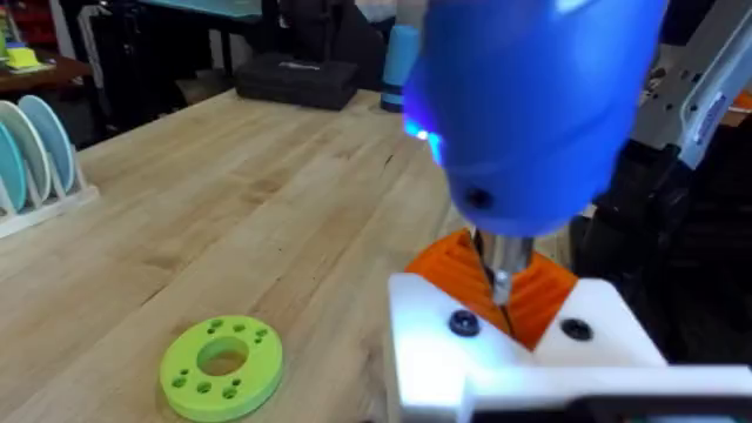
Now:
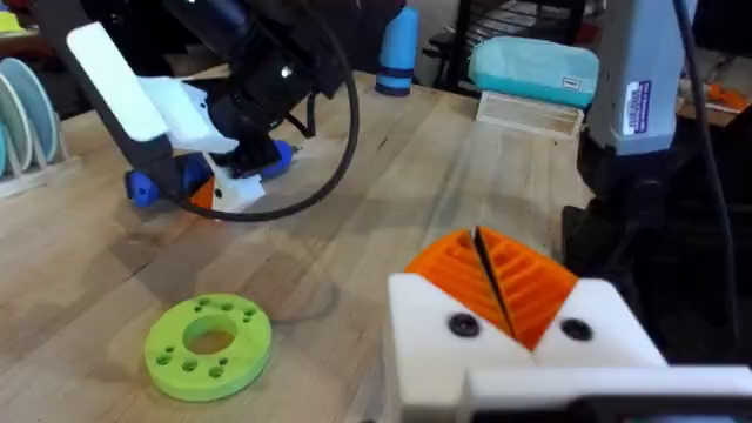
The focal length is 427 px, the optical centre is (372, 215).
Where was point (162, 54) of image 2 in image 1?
[174, 80]
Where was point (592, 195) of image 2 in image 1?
[600, 205]
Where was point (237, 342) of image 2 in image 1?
[250, 363]
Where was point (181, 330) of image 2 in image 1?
[195, 353]
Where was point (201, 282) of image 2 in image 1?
[214, 304]
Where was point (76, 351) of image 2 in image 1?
[95, 376]
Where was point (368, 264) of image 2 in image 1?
[376, 281]
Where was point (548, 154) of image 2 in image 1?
hidden
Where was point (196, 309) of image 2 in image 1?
[209, 332]
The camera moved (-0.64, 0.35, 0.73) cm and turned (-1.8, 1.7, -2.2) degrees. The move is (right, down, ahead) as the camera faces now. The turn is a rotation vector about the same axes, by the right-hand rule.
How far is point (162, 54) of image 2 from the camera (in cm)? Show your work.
Same point in image 1: (174, 80)
Lens distortion: small
With the camera's turn undone = (174, 80) rotated by (1.8, -1.7, 2.2) degrees = (162, 55)
Shift in y = 55 - 54 = 1 px, too small to triangulate
Depth ≈ 224.8 cm
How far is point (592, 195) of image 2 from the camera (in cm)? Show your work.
Same point in image 1: (600, 205)
Lens distortion: small
With the camera's turn undone = (600, 205) rotated by (1.8, -1.7, 2.2) degrees = (585, 200)
Shift in x = 585 - 592 = -7 px, too small to triangulate
Depth ≈ 62.6 cm
